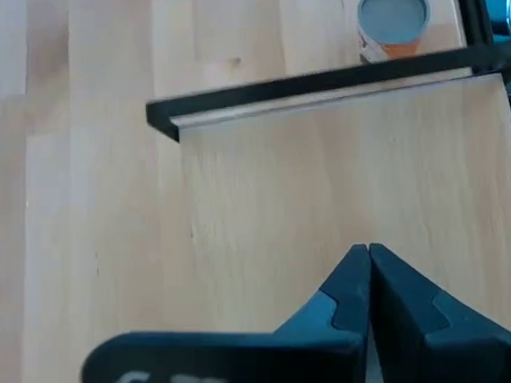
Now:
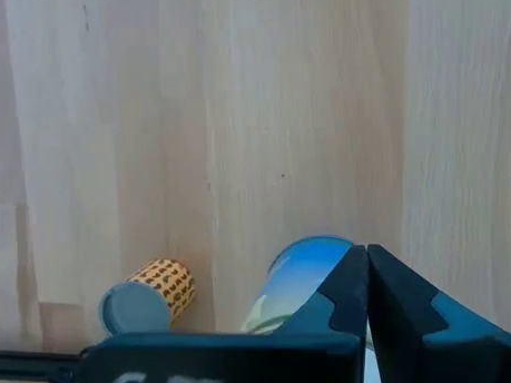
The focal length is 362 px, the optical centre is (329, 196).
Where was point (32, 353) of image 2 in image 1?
out of view
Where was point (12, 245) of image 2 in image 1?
out of view
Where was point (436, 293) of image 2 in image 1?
on the gripper
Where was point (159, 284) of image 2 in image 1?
out of view
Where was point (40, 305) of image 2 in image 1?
out of view
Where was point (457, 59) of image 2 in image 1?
hidden
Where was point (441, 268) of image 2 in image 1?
out of view
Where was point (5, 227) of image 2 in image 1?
out of view
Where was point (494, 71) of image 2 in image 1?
hidden
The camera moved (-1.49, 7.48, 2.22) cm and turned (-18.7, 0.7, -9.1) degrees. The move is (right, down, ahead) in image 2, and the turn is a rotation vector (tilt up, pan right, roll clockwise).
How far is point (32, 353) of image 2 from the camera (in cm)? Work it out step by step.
In image 1: out of view, so can't triangulate
Depth by eye ≈ 38.8 cm
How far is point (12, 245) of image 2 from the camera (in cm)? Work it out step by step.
In image 1: out of view, so can't triangulate
Depth by eye ≈ 36.9 cm
